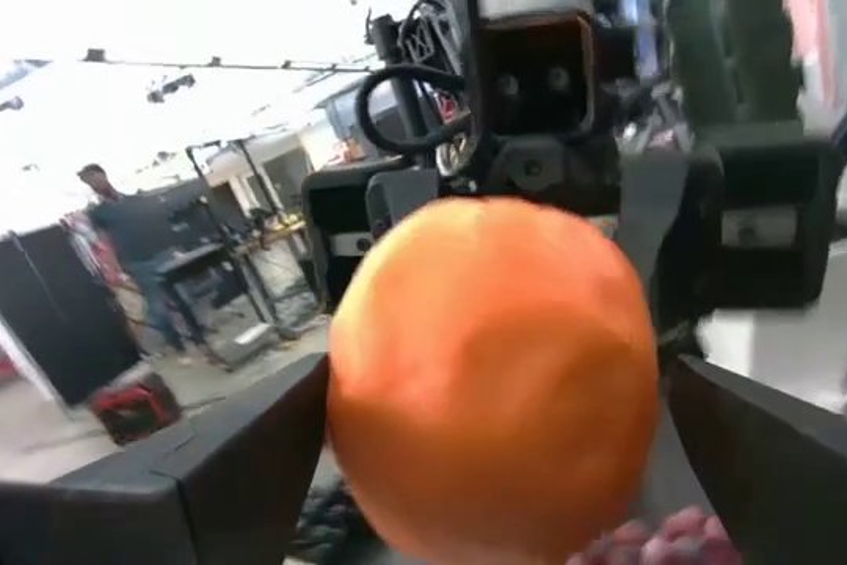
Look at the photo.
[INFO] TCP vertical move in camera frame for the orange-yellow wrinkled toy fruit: up
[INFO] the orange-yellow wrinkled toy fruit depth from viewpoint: 85mm
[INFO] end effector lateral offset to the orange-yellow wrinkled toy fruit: 4mm to the left
